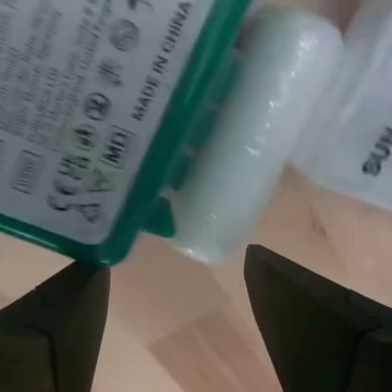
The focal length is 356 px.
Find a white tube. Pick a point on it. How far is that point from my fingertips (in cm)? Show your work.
Where the fingertips would meet: pixel (178, 259), depth ≈ 10.9 cm
White tube: pixel (258, 142), depth ≈ 9.4 cm
Ahead = object depth - fingertip depth = 9.4 - 10.9 = -1.5 cm
Right of the fingertips ≈ 2.0 cm
Down from the fingertips ≈ -3.4 cm
Straight-line distance = sqrt(ahead^2 + right^2 + down^2) = sqrt((-1.5)^2 + 2.0^2 + (-3.4)^2) = 4.2 cm
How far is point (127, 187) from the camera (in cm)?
8.3
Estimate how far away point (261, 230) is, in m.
0.141
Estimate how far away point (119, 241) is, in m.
0.088
